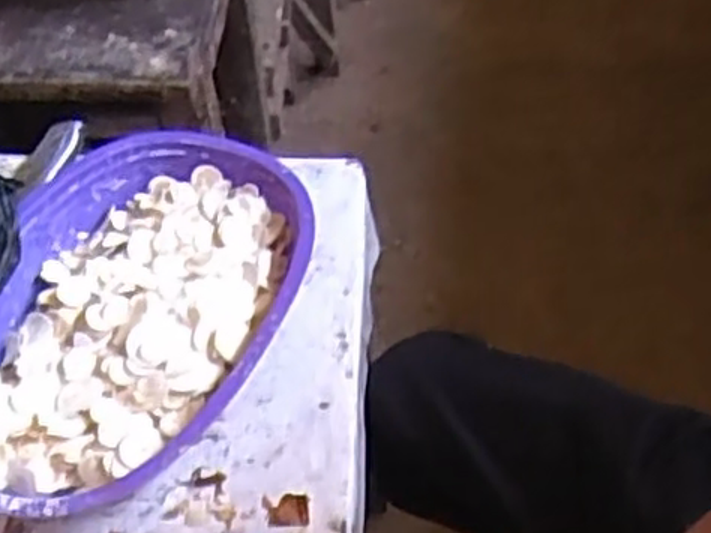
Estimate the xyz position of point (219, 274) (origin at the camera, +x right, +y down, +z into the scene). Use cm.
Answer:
(-9.3, 0.5, 66.1)

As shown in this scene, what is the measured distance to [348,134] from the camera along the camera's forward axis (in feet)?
5.588

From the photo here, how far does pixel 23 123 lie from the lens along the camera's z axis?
1.049 metres

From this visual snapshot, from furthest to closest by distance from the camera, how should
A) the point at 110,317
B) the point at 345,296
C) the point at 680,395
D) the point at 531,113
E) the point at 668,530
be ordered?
the point at 531,113, the point at 680,395, the point at 345,296, the point at 110,317, the point at 668,530

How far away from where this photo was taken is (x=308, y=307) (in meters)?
0.707

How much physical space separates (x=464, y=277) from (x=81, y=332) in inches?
37.91

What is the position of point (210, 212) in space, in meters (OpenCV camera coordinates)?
(-0.106, -0.040, 0.702)

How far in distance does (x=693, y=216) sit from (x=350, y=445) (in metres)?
1.093

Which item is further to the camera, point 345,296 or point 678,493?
point 345,296

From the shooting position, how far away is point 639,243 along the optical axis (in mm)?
1554

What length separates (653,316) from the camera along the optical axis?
60.07 inches

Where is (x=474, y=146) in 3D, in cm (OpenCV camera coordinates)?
(21.1, -21.2, 166.1)

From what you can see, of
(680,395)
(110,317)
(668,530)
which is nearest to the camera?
(668,530)

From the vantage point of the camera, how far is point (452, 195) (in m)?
1.595

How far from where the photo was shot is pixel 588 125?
1731 millimetres

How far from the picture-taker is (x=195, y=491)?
0.617 m

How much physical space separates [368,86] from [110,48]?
0.911 metres

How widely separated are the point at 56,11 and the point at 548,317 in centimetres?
90.9

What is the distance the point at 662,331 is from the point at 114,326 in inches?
43.47

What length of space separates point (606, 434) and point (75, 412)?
0.338 m

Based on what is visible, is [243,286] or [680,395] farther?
[680,395]

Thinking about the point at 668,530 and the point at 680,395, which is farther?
the point at 680,395

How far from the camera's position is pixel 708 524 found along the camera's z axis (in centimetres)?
42.3
